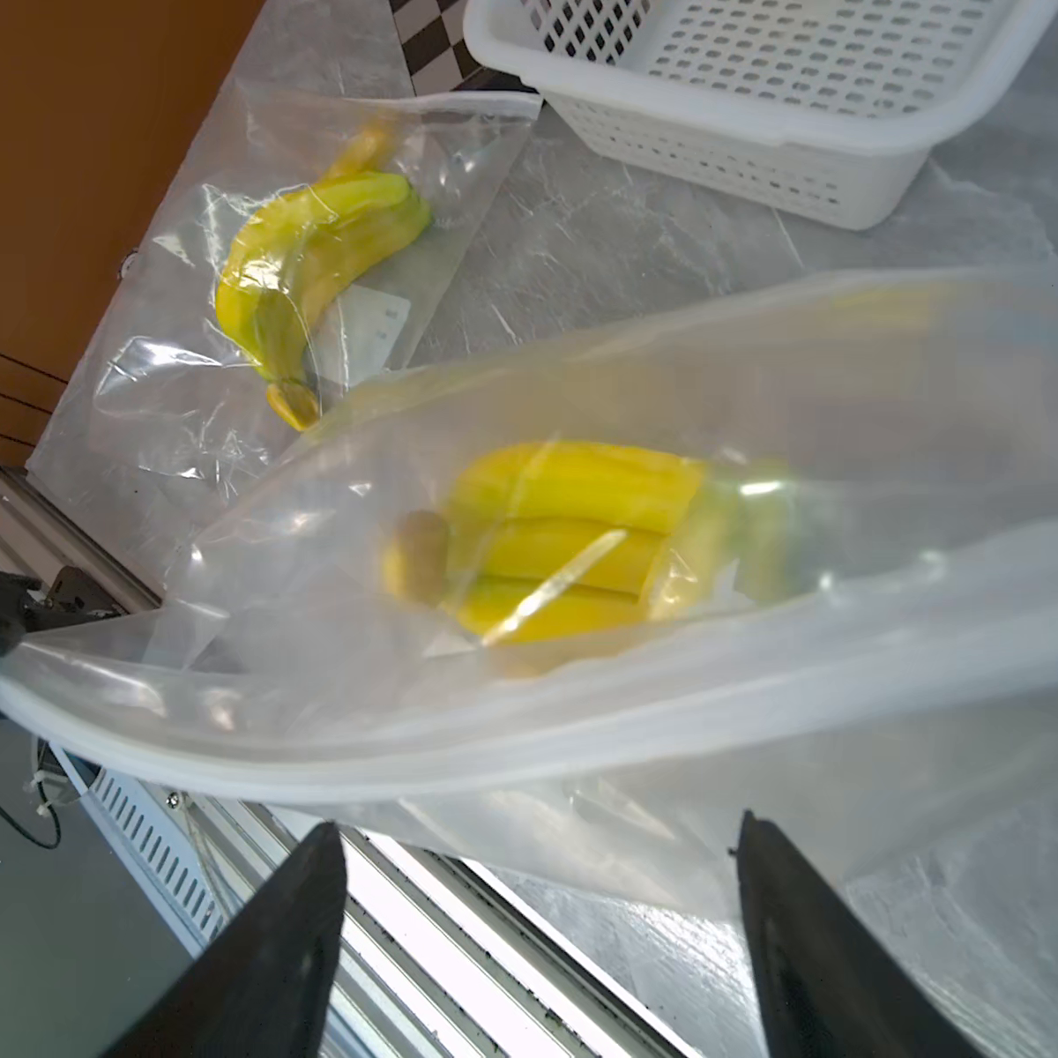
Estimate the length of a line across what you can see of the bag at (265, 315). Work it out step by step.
True size ≈ 33.9 cm
Edges: (181, 475), (380, 100)
Size in the image = √((380 − 181)² + (475 − 100)²) = 425 px
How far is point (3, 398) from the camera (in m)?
0.609
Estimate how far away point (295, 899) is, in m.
0.077
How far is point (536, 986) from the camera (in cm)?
29.4
